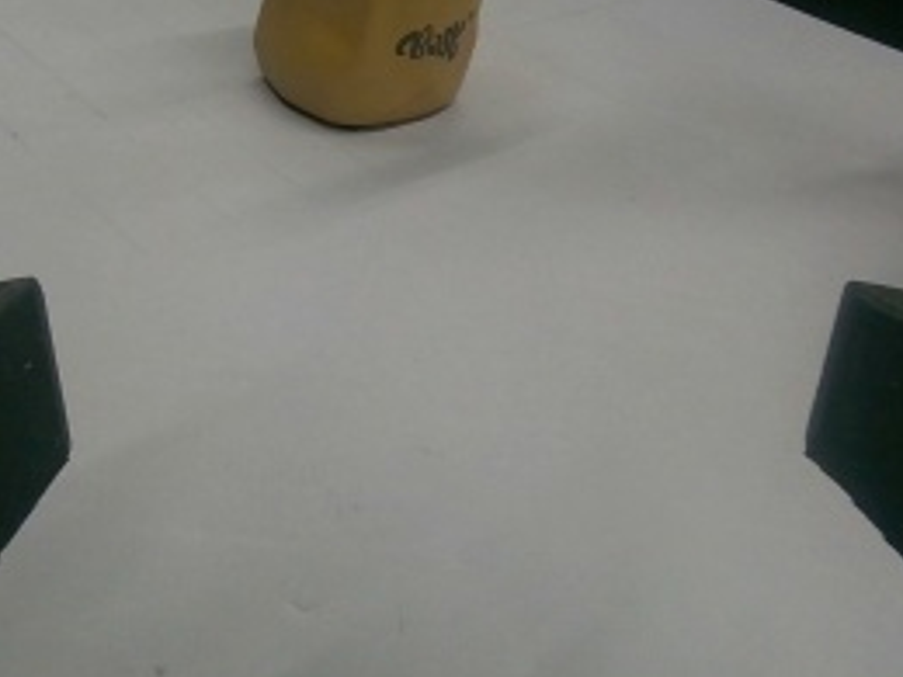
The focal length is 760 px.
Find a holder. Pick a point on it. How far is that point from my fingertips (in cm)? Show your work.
Where the fingertips would meet: pixel (433, 322), depth ~ 10.8 cm
Holder: pixel (369, 26), depth ~ 25.2 cm
Ahead = object depth - fingertip depth = 25.2 - 10.8 = 14.4 cm
Right of the fingertips ~ -1.5 cm
Down from the fingertips ~ -10.6 cm
Straight-line distance = sqrt(ahead**2 + right**2 + down**2) = sqrt(14.4**2 + (-1.5)**2 + (-10.6)**2) = 17.9 cm
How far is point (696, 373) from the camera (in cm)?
21.4
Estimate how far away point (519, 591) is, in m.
0.152
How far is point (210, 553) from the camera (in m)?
0.145
